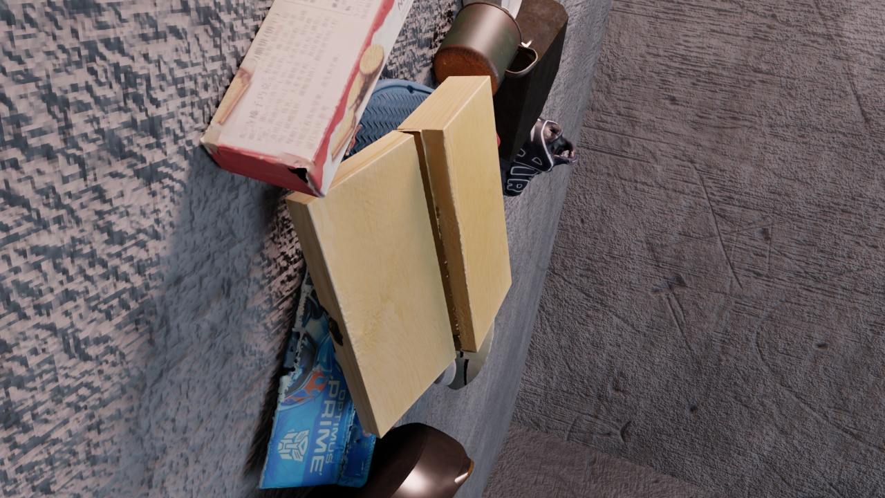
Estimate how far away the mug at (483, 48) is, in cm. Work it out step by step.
Opposite edges: (484, 2), (439, 83)
Real size parallel to the image plane ≈ 10.6 cm
Size in pixels = √((484 − 439)² + (83 − 2)²) = 93 px
Focal length ≈ 630 px
Depth = focal length × real size / size in pixels = 630 × 10.6 / 93 = 71.8 cm
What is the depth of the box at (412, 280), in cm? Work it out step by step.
Opposite edges: (487, 78), (378, 436)
Real size parallel to the image plane ≈ 34.7 cm
Size in pixels = √((487 − 378)² + (436 − 78)²) = 374 px
Depth = focal length × real size / size in pixels = 630 × 34.7 / 374 = 58.5 cm
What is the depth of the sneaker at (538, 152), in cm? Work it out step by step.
Opposite edges: (502, 188), (574, 145)
Real size parallel to the image plane ≈ 15.4 cm
Size in pixels = √((574 − 502)² + (188 − 145)²) = 84 px
Depth = focal length × real size / size in pixels = 630 × 15.4 / 84 = 115.5 cm
